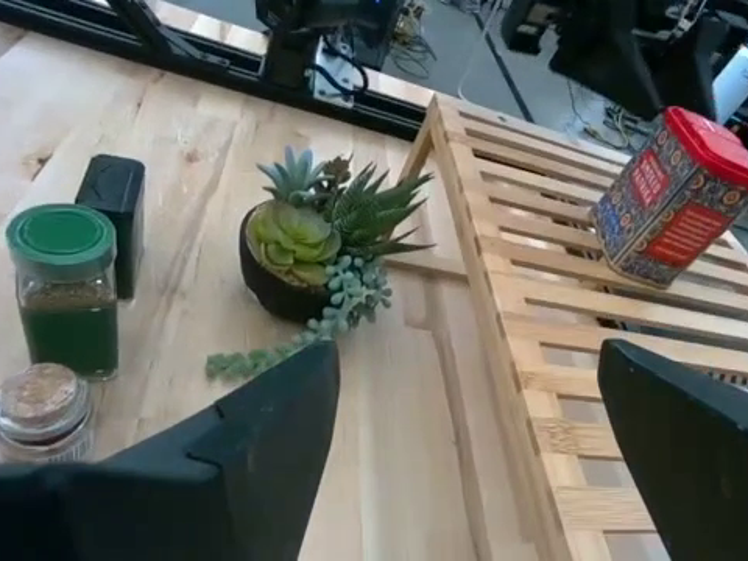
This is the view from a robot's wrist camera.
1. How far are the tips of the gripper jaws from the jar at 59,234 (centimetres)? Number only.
23.4
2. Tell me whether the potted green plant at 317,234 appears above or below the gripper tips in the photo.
above
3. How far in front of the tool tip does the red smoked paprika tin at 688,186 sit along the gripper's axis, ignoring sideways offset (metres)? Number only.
0.152
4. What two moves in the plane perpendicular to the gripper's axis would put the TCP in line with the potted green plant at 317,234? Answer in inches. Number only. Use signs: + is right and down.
(-3.3, 1.6)
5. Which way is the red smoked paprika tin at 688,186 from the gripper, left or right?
right
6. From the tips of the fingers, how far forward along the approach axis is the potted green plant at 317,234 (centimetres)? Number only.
24.5
